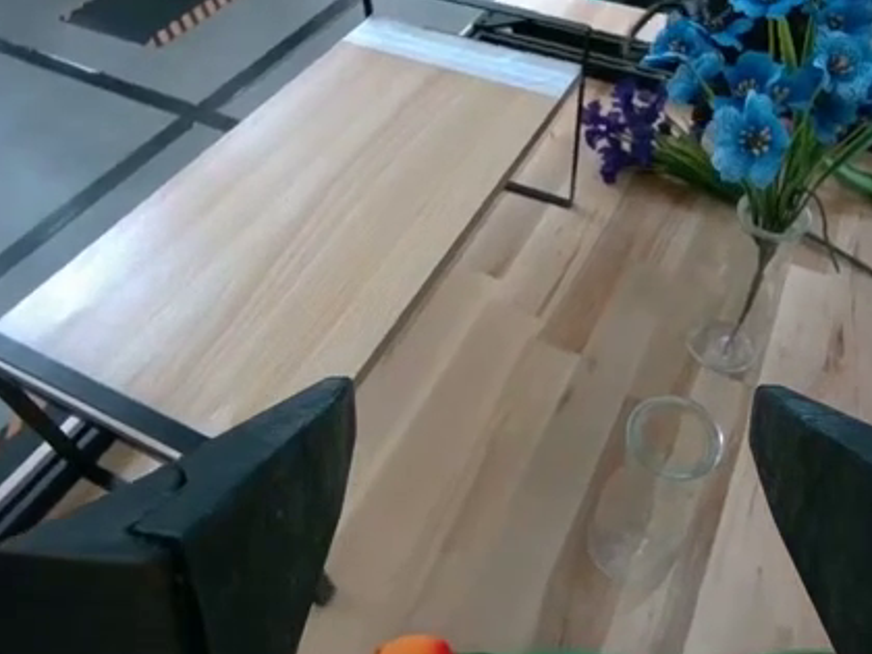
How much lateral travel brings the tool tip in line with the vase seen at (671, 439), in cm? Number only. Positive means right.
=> 7.4
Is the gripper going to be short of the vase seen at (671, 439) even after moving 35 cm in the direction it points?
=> no
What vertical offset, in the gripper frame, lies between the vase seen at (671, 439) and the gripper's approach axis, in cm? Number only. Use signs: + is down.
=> 12.5
